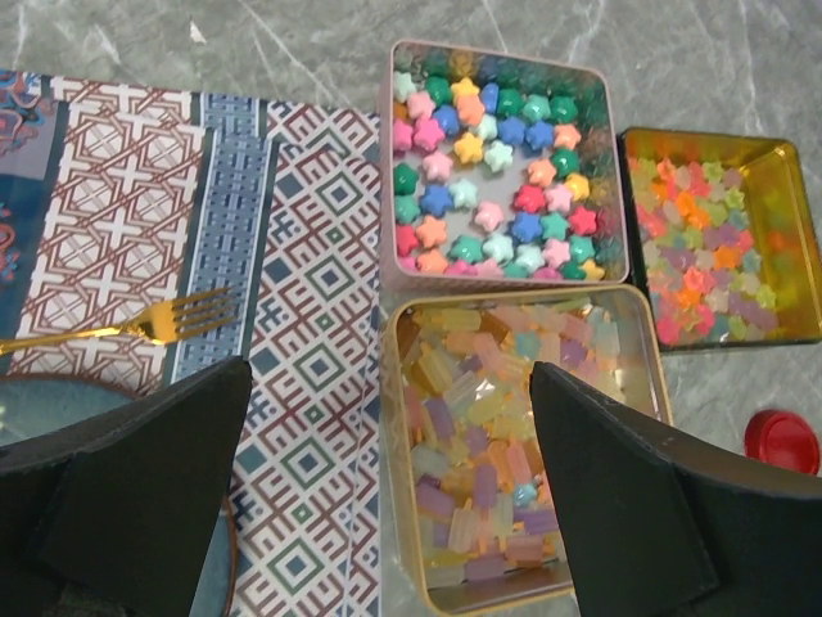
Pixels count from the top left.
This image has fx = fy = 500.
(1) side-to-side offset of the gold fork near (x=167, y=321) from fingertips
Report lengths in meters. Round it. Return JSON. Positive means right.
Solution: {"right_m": -0.15}
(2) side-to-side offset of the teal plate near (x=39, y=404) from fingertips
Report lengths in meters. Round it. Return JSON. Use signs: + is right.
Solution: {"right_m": -0.20}
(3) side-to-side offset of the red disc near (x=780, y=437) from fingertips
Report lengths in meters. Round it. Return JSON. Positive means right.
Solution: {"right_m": 0.31}
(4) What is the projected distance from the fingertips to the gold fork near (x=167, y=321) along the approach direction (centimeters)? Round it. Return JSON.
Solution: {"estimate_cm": 11}
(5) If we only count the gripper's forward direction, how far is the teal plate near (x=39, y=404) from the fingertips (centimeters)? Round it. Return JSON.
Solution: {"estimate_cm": 5}
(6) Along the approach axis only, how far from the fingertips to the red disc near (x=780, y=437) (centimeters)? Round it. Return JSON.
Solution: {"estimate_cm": 10}
